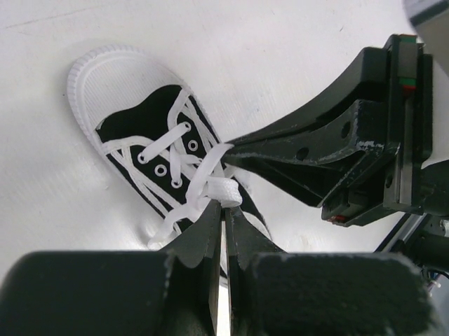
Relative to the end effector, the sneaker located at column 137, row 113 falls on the left.
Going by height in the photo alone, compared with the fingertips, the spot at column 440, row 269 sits lower.
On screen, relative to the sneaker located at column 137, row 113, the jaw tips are lower.
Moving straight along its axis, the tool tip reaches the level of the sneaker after 85 mm.
